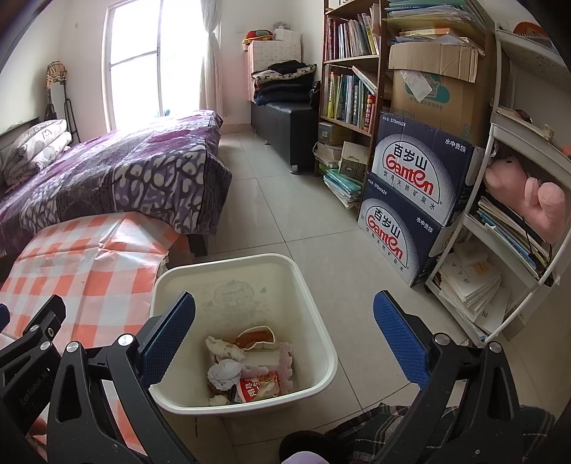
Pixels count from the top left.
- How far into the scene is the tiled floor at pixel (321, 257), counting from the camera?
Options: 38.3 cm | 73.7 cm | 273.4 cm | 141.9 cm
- 73.7 cm
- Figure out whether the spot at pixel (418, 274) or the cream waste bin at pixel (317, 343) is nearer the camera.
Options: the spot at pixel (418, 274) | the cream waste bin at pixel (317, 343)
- the cream waste bin at pixel (317, 343)
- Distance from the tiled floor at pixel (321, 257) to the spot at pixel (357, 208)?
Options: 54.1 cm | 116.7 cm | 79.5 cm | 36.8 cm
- 36.8 cm
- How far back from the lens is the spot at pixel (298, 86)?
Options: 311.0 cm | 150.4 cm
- 150.4 cm
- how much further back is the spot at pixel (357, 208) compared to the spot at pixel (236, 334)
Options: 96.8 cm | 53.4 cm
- 53.4 cm
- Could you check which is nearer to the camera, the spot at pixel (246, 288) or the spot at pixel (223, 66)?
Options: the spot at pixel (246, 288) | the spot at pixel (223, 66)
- the spot at pixel (246, 288)
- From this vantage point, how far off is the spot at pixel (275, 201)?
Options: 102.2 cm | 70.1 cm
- 102.2 cm
